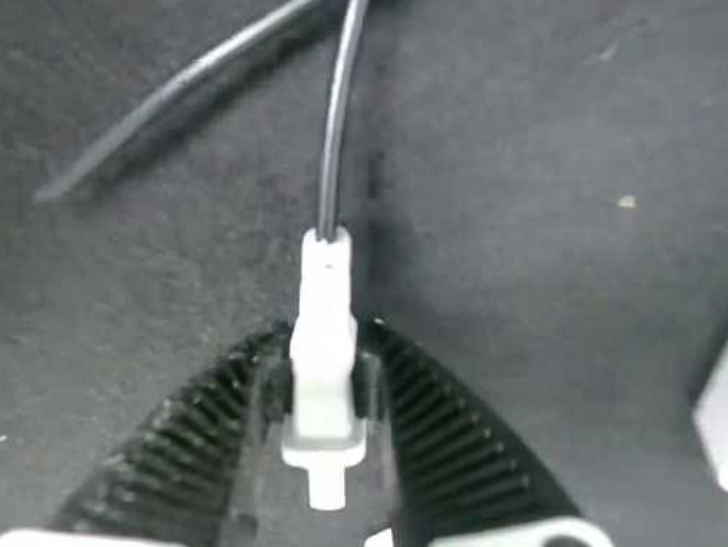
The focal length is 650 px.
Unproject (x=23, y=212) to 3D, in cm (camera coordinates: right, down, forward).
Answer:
(-6.3, -1.1, 12.1)

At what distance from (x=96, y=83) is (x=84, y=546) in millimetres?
69

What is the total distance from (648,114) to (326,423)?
3.02 inches

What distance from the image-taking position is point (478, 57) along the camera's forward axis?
9.6 centimetres

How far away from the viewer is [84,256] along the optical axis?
126 millimetres

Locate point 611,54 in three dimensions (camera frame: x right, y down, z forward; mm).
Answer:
(36, -32, 94)

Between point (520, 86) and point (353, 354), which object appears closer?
point (520, 86)

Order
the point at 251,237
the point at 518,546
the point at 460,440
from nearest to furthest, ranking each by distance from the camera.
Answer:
the point at 518,546, the point at 460,440, the point at 251,237

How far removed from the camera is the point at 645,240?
0.11 metres

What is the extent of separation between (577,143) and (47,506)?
0.16 meters

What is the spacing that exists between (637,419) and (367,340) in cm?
6.2

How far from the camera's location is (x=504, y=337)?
5.07 inches

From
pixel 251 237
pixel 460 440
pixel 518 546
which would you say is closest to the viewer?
pixel 518 546

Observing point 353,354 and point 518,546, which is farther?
point 353,354

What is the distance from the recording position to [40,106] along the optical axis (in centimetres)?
10.7

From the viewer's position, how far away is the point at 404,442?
0.10 m

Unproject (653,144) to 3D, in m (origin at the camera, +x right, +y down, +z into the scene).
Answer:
(0.045, -0.020, 0.102)

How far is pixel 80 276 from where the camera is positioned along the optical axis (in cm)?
12.9

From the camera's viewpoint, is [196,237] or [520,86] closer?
[520,86]

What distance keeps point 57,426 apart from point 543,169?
0.418 ft

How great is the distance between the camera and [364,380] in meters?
0.12

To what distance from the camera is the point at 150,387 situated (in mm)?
147
